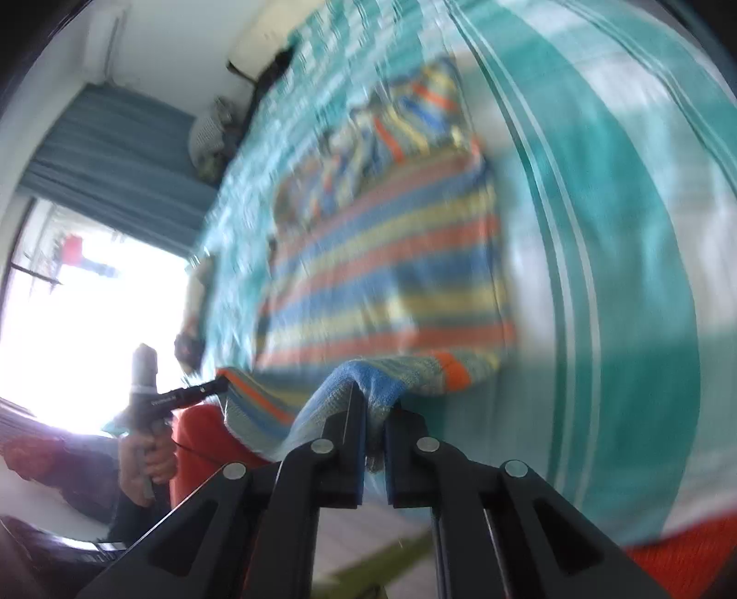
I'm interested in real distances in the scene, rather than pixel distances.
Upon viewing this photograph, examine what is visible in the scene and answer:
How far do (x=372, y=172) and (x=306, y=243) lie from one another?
0.429ft

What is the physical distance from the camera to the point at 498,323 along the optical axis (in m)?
0.166

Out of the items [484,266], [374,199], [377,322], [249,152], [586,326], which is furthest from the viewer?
[249,152]

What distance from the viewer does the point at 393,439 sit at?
86mm

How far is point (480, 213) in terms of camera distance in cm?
18.8

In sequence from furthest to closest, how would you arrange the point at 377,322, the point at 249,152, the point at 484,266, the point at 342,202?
1. the point at 249,152
2. the point at 342,202
3. the point at 377,322
4. the point at 484,266

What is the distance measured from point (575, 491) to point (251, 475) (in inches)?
6.39

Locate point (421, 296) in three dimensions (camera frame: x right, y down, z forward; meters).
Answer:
(0.038, -0.015, 0.208)

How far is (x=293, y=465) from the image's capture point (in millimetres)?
69

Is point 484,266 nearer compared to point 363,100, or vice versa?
point 484,266

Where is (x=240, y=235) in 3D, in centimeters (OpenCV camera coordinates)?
(-32.1, -19.9, 62.5)

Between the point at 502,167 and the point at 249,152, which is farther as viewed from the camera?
the point at 249,152

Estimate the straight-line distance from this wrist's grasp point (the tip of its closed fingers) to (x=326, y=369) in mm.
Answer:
145

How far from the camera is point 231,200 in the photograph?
90.3cm

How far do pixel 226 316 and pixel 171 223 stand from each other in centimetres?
187.3

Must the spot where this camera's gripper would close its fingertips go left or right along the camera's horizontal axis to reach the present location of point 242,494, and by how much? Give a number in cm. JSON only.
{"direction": "left", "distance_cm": 3.5}

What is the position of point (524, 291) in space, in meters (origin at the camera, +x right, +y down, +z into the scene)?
(0.096, -0.015, 0.157)

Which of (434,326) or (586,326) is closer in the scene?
(586,326)

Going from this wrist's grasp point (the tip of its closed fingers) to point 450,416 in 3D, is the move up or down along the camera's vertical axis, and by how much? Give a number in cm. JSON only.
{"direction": "down", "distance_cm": 3.0}

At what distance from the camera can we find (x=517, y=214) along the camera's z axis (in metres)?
0.169

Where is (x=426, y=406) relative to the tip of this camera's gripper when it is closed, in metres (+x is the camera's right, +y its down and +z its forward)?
(0.038, 0.026, 0.059)

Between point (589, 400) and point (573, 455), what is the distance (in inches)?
1.24

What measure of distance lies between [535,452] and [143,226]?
2.466 m

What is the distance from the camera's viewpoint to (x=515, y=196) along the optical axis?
172 millimetres

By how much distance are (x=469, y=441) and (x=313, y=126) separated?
1.946 feet

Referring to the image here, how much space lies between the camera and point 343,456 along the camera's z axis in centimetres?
7.8

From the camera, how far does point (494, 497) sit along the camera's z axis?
64 mm
